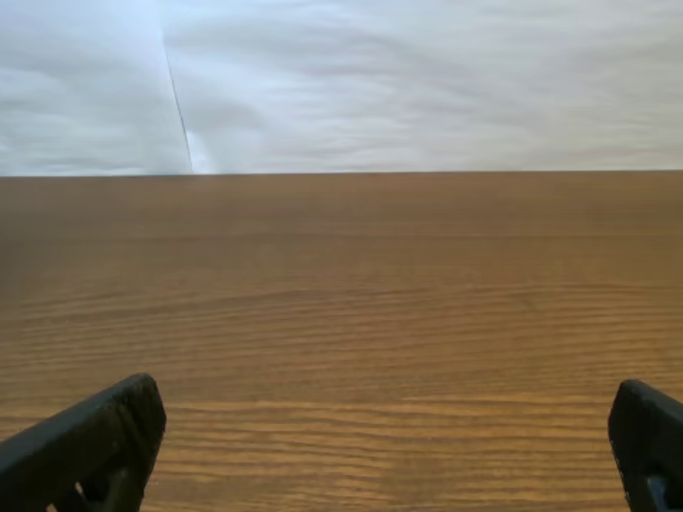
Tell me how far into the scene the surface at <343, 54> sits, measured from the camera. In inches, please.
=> 21.8 inches
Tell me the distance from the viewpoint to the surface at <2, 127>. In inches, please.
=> 25.0 inches
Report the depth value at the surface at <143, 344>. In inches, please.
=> 14.7 inches
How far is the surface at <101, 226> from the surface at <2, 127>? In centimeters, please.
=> 23.4 centimeters
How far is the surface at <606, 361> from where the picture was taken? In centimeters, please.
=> 32.4 centimeters
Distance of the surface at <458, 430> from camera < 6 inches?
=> nope
